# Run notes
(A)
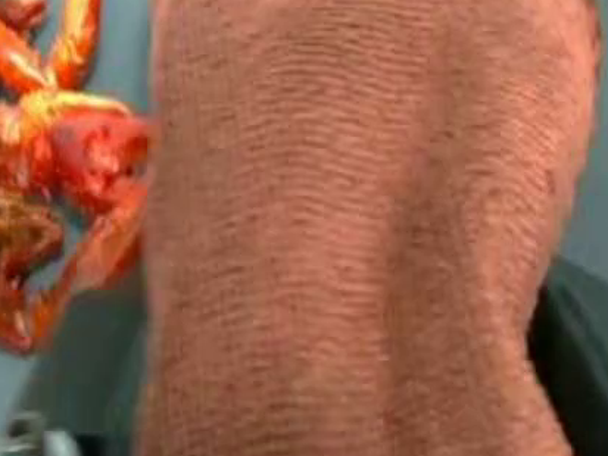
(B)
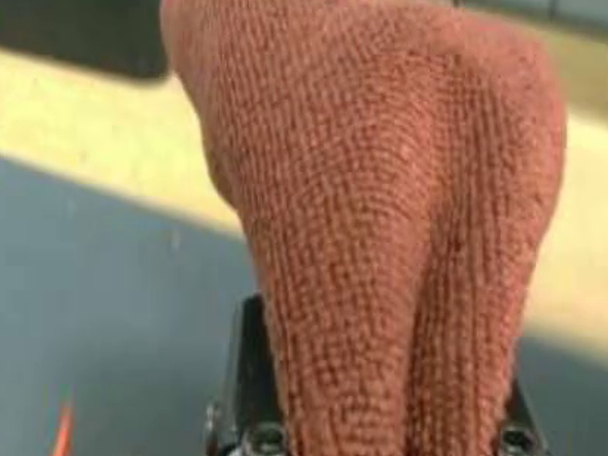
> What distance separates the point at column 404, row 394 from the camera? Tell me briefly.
Around 0.099 m.
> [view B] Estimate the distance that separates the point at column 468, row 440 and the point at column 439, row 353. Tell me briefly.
About 0.010 m apart.
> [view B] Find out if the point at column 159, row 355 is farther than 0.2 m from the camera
yes
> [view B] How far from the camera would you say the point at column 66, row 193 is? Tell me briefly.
Around 0.406 m.
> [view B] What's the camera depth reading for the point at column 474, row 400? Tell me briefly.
Maybe 0.099 m.
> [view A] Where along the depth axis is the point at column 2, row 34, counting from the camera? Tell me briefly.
I'd estimate 0.183 m.
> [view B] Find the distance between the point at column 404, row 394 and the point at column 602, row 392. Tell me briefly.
0.280 m
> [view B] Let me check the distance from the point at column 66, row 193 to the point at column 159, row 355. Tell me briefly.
About 0.123 m apart.
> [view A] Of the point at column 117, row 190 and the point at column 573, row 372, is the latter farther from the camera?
no
